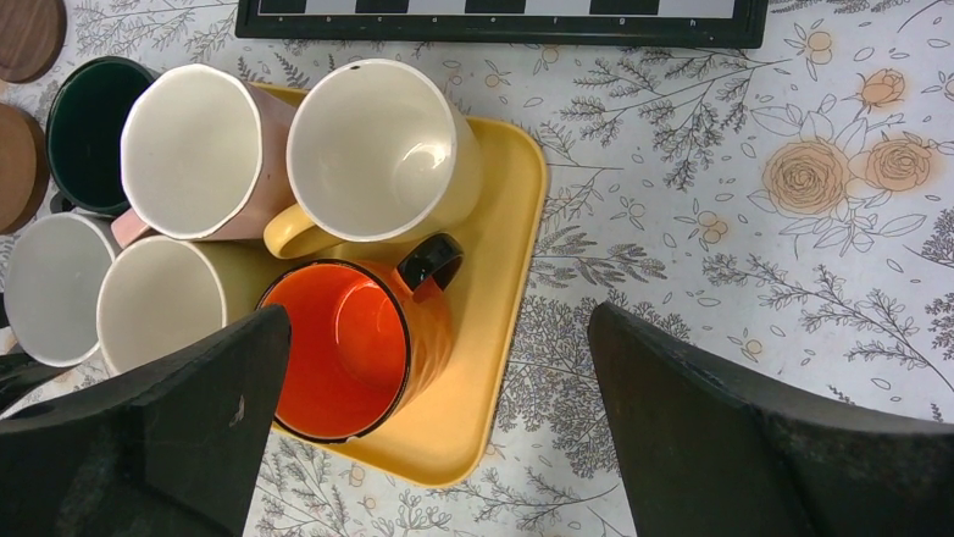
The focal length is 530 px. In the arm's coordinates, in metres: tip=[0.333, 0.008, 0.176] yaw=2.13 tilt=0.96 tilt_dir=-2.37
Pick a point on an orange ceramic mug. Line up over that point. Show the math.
Orange ceramic mug: at (366, 308)
Where the gripper would land: (522, 296)
Error right in the picture ≈ -0.097 m
Error up in the picture ≈ -0.008 m
Picture right, in the arm's axes = (cos(yaw), sin(yaw)) = (cos(2.13), sin(2.13)) = (-0.531, 0.848)
Picture up, in the arm's axes = (-sin(yaw), cos(yaw)) = (-0.848, -0.531)
Move = error right · picture right + error up · picture up = -0.097 · (-0.531, 0.848) + (-0.008) · (-0.848, -0.531) = (0.058, -0.078) m
Goal = tip + move = (0.333, 0.008) + (0.058, -0.078) = (0.391, -0.070) m
Distance to move = √(0.058² + (-0.078)²) = 0.097 m
Lined up before the move (within 0.02 m)? 0.097 ≥ 0.02, so no
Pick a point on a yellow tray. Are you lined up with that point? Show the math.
Yellow tray: at (427, 446)
Where the gripper would land: (522, 296)
Error right in the picture ≈ -0.061 m
Error up in the picture ≈ -0.093 m
Picture right, in the arm's axes = (cos(yaw), sin(yaw)) = (cos(2.13), sin(2.13)) = (-0.531, 0.848)
Picture up, in the arm's axes = (-sin(yaw), cos(yaw)) = (-0.848, -0.531)
Move = error right · picture right + error up · picture up = -0.061 · (-0.531, 0.848) + (-0.093) · (-0.848, -0.531) = (0.111, -0.002) m
Goal = tip + move = (0.333, 0.008) + (0.111, -0.002) = (0.444, 0.006) m
Distance to move = √(0.111² + (-0.002)²) = 0.111 m
Lined up (within 0.02 m)? 0.111 ≥ 0.02, so no
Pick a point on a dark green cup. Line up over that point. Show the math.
Dark green cup: at (104, 86)
Where the gripper would land: (522, 296)
Error right in the picture ≈ -0.233 m
Error up in the picture ≈ 0.125 m
Picture right, in the arm's axes = (cos(yaw), sin(yaw)) = (cos(2.13), sin(2.13)) = (-0.531, 0.848)
Picture up, in the arm's axes = (-sin(yaw), cos(yaw)) = (-0.848, -0.531)
Move = error right · picture right + error up · picture up = -0.233 · (-0.531, 0.848) + 0.125 · (-0.848, -0.531) = (0.018, -0.264) m
Goal = tip + move = (0.333, 0.008) + (0.018, -0.264) = (0.351, -0.256) m
Distance to move = √(0.018² + (-0.264)²) = 0.265 m
Lined up before the move (within 0.02 m)? 0.265 ≥ 0.02, so no
